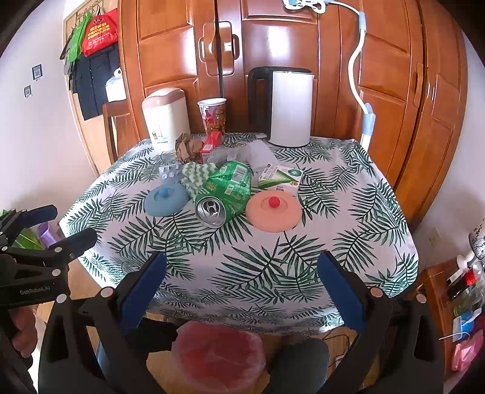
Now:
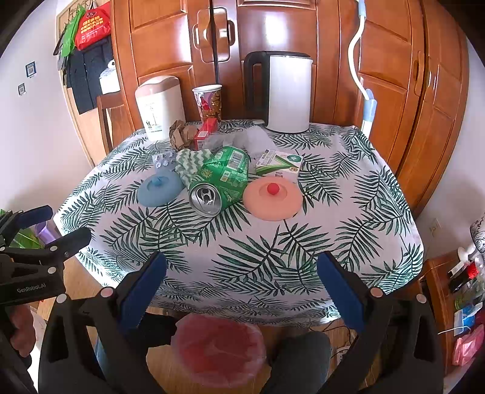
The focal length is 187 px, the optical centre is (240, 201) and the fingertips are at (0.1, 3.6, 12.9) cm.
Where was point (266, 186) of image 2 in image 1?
[267, 199]
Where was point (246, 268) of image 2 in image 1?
[248, 276]
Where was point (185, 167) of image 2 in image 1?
[191, 179]
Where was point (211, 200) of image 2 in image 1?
[216, 212]
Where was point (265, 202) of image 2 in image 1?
[266, 214]
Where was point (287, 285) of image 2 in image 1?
[286, 292]
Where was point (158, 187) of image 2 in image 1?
[165, 198]
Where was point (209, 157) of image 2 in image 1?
[213, 171]
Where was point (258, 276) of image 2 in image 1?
[259, 284]
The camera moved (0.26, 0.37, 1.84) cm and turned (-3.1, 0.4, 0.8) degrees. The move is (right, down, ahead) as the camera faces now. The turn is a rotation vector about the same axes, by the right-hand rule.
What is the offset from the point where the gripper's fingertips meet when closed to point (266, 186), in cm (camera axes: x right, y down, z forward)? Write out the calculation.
In image 1: (267, 199)
Lens distortion: small
With the camera's turn undone = (267, 199) rotated by (3.1, -0.4, -0.8) degrees = (266, 189)
Shift in y = 189 - 186 = 3 px, too small to triangulate
Estimated depth ≈ 30.1 cm
Right of the camera = (x - centre x) × depth / focal length = (266 - 240) × 30.1 / 187 = 4.2 cm
Down from the camera = (y - centre y) × depth / focal length = (186 - 201) × 30.1 / 187 = -2.4 cm
From the fingertips = (right, down, depth) - fingertips = (4.2, -2.4, 30.1) - (0.1, 3.6, 12.9) = (4.1, -6.0, 17.2) cm
Between the fingers? no
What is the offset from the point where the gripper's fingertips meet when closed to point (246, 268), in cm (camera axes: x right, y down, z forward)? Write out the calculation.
In image 1: (248, 276)
Lens distortion: small
With the camera's turn undone = (248, 276) rotated by (3.1, -0.4, -0.8) degrees = (248, 264)
Shift in y = 264 - 268 = -4 px, too small to triangulate
Estimated depth ≈ 22.7 cm
Right of the camera ≈ 0.8 cm
Down from the camera ≈ 8.6 cm
From the fingertips = (right, down, depth) - fingertips = (0.8, 8.6, 22.7) - (0.1, 3.6, 12.9) = (0.7, 5.0, 9.8) cm
Between the fingers? no
